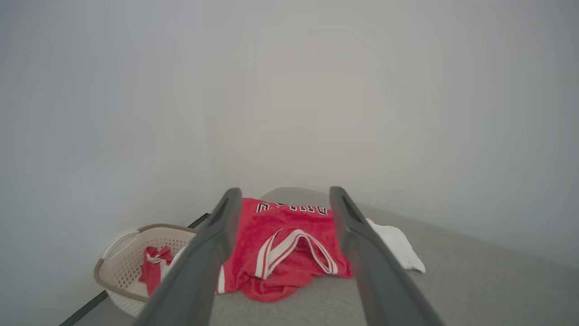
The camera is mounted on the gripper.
Q1. Compute the depth of the point at x=530, y=121 in camera coordinates. Use millimeters. Tell me briefly.
A1. Its depth is about 478 mm.

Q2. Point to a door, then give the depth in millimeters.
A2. There isn't a door in this view.

Q3. Locate any garment with one point.
A3. x=285, y=244

